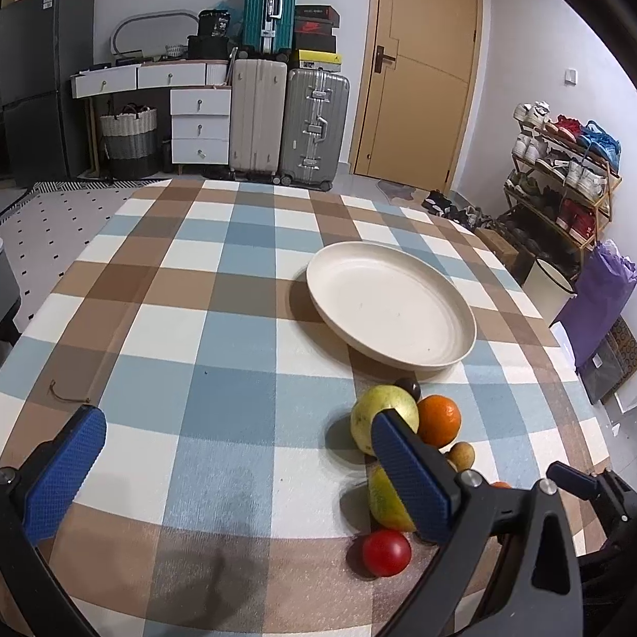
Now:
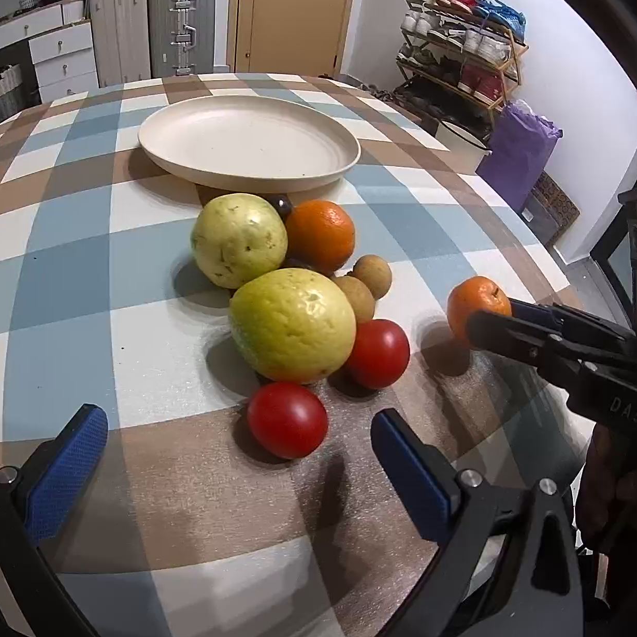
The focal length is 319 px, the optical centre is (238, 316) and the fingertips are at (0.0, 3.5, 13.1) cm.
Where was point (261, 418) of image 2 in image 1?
[372, 550]
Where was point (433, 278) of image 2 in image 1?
[500, 457]
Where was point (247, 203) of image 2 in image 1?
[403, 402]
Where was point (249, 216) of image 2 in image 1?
[402, 412]
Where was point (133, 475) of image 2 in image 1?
[272, 569]
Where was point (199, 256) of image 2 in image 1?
[358, 431]
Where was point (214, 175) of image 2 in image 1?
[367, 348]
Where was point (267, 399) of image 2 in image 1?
[379, 539]
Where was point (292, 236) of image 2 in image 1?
[421, 425]
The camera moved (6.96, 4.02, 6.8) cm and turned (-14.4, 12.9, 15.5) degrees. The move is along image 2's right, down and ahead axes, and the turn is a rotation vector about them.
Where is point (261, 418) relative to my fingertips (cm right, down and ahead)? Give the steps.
In image 1: (372, 550)
Lens distortion: too large to triangulate
Estimated depth ≈ 13.0 cm
Right of the camera ≈ 1.0 cm
Down from the camera ≈ 4.3 cm
Offset = (right, down, depth) - fingertips = (1.0, 4.3, 13.0) - (0.0, 3.5, 13.1) = (1.0, 0.8, -0.1) cm
If I closed now, would that point be between the fingertips? yes
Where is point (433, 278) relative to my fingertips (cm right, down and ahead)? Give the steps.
In image 1: (500, 457)
Lens distortion: too large to triangulate
Estimated depth ≈ 21.8 cm
Right of the camera ≈ 15.6 cm
Down from the camera ≈ -3.0 cm
Offset = (right, down, depth) - fingertips = (15.6, -3.0, 21.8) - (0.0, 3.5, 13.1) = (15.6, -6.5, 8.7) cm
If I closed now, would that point be between the fingertips? no
